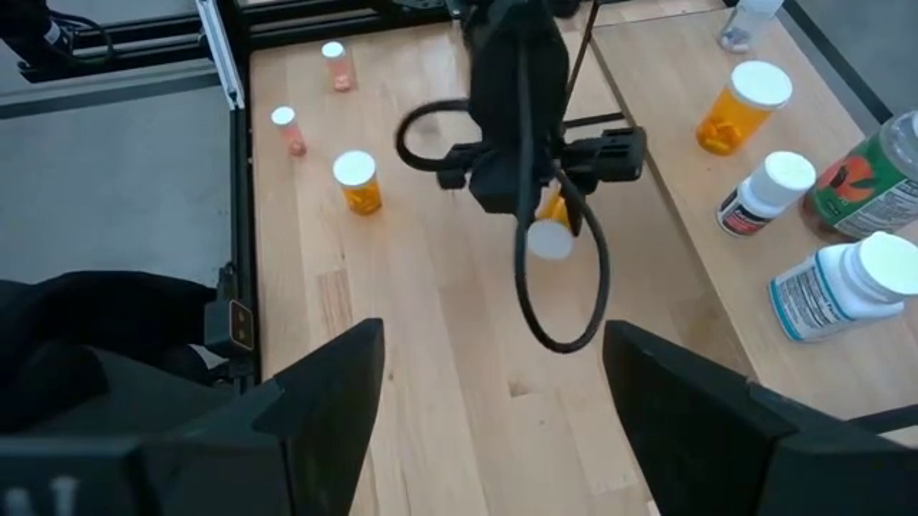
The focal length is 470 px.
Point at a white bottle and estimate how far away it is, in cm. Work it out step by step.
Location: (846, 288)
Edge pixels: (835, 245), (859, 324)
Size in pixels = √((859 - 835)² + (324 - 245)²) = 83 px
Real size ≈ 5.1 cm
Distance from the camera = focal length × real size / size in pixels = 470 × 5.1 / 83 = 28.9 cm
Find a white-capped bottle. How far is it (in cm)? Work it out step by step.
Location: (779, 181)
Edge pixels: (749, 178), (782, 211)
Size in pixels = √((782 - 749)² + (211 - 178)²) = 47 px
Real size ≈ 3.4 cm
Distance from the camera = focal length × real size / size in pixels = 470 × 3.4 / 47 = 34.0 cm
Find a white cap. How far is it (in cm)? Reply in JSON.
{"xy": [760, 80], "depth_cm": 35.6}
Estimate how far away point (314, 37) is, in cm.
67.3
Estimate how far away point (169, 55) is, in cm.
64.5
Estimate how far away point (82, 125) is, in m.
1.68
